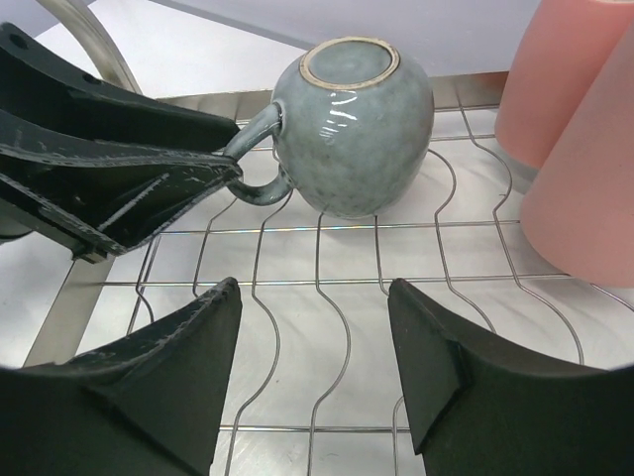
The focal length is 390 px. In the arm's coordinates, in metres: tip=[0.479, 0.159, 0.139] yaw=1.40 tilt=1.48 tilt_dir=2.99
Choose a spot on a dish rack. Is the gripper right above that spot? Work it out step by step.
Dish rack: at (313, 407)
Where the gripper would land: (347, 373)
Offset right in the picture ≈ -0.022 m
Offset up in the picture ≈ -0.019 m
Picture right, in the arm's axes = (cos(yaw), sin(yaw)) = (cos(1.40), sin(1.40)) = (0.170, 0.985)
Picture up, in the arm's axes = (-sin(yaw), cos(yaw)) = (-0.985, 0.170)
Move = offset right × picture right + offset up × picture up = -0.022 × (0.170, 0.985) + (-0.019) × (-0.985, 0.170) = (0.015, -0.025) m
Goal = tip + move = (0.479, 0.159) + (0.015, -0.025) = (0.494, 0.134) m
Distance to move = √(0.015² + (-0.025)²) = 0.029 m
Lined up (within 0.02 m)? 0.029 ≥ 0.02, so no
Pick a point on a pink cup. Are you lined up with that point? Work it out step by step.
Pink cup: at (571, 37)
Where the gripper would land: (347, 373)
Offset right in the picture ≈ 0.131 m
Offset up in the picture ≈ 0.124 m
Picture right, in the arm's axes = (cos(yaw), sin(yaw)) = (cos(1.40), sin(1.40)) = (0.170, 0.985)
Picture up, in the arm's axes = (-sin(yaw), cos(yaw)) = (-0.985, 0.170)
Move = offset right × picture right + offset up × picture up = 0.131 × (0.170, 0.985) + 0.124 × (-0.985, 0.170) = (-0.100, 0.150) m
Goal = tip + move = (0.479, 0.159) + (-0.100, 0.150) = (0.379, 0.309) m
Distance to move = √((-0.100)² + 0.150²) = 0.180 m
Lined up (within 0.02 m)? 0.180 ≥ 0.02, so no
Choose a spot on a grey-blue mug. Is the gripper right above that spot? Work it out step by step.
Grey-blue mug: at (349, 114)
Where the gripper would land: (347, 373)
Offset right in the picture ≈ 0.018 m
Offset up in the picture ≈ 0.092 m
Picture right, in the arm's axes = (cos(yaw), sin(yaw)) = (cos(1.40), sin(1.40)) = (0.170, 0.985)
Picture up, in the arm's axes = (-sin(yaw), cos(yaw)) = (-0.985, 0.170)
Move = offset right × picture right + offset up × picture up = 0.018 × (0.170, 0.985) + 0.092 × (-0.985, 0.170) = (-0.088, 0.033) m
Goal = tip + move = (0.479, 0.159) + (-0.088, 0.033) = (0.391, 0.192) m
Distance to move = √((-0.088)² + 0.033²) = 0.094 m
Lined up (within 0.02 m)? 0.094 ≥ 0.02, so no
